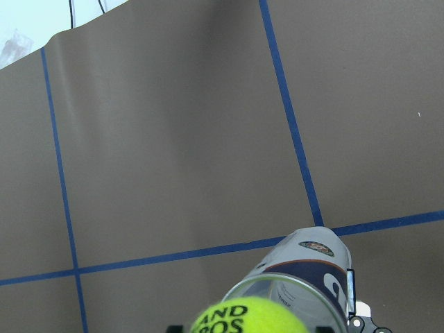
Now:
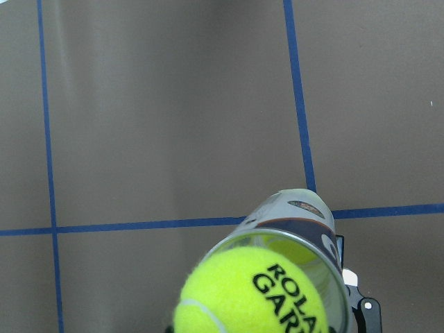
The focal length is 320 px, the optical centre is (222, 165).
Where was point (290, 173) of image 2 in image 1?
[293, 195]
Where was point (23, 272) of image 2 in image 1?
[51, 315]
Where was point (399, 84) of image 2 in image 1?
[385, 100]
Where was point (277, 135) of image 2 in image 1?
[276, 160]
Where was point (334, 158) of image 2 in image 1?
[332, 176]
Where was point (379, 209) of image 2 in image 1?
[383, 222]
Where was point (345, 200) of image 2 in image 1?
[349, 216]
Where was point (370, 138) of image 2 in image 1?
[364, 154]
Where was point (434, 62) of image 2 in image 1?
[416, 75]
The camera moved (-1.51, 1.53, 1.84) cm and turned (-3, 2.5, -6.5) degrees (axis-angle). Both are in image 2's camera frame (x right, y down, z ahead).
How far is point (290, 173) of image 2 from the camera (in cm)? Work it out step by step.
Same point in image 1: (293, 195)
Lens distortion: small
With the camera's turn undone = (293, 195) rotated by (3, -2.5, 6.5) degrees = (275, 185)
Shift in x = 275 - 290 = -15 px
Pixels from centre = 275 - 222 = 53 px
Depth = (focal length * move right - pixels from centre * move ahead) / shift = (320 * (-1.51) - 53 * 1.84) / (-15) = (-483.2 - 97.52) / (-15) = -580.72 / (-15) = 38.7 cm
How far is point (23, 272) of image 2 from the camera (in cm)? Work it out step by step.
Same point in image 1: (51, 315)
Lens distortion: small
With the camera's turn undone = (51, 315) rotated by (3, -2.5, 6.5) degrees = (21, 278)
Shift in y = 278 - 272 = 6 px, too small to triangulate
Estimated depth: about 53.1 cm
